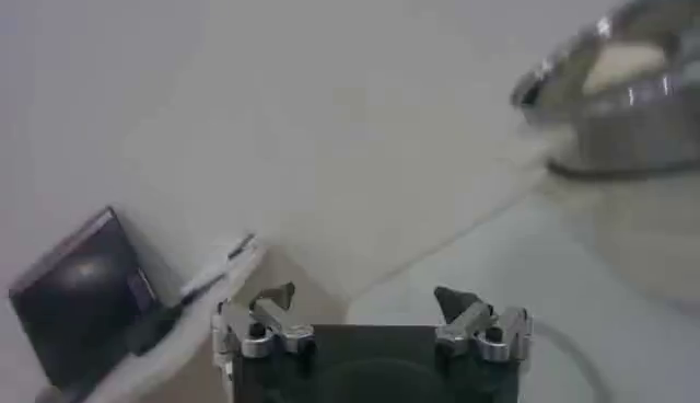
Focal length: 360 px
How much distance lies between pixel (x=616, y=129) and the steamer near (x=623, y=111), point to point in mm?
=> 16 millimeters
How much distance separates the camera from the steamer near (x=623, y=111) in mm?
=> 230 millimeters
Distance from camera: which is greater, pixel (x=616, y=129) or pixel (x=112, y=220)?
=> pixel (x=112, y=220)
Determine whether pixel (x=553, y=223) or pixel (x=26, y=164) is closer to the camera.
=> pixel (x=553, y=223)
